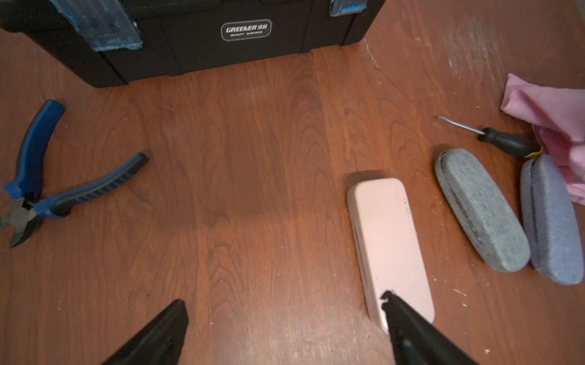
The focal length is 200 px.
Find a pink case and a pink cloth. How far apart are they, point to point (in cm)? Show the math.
Pink case: pixel (384, 232), depth ~ 24.5 cm
Pink cloth: pixel (527, 102), depth ~ 32.9 cm
Gap in the image plane ~ 32.3 cm
Depth gap = 32.9 - 24.5 = 8.4 cm
Total distance = sqrt(gap in the image plane**2 + depth gap**2) = sqrt(32.3**2 + 8.4**2) = 33.4 cm
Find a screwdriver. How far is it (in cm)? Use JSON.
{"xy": [515, 145], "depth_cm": 30.8}
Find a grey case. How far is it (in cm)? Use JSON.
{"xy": [486, 217], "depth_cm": 25.6}
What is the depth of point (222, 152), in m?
0.267
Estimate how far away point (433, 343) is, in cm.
6.5
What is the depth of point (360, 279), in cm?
25.8
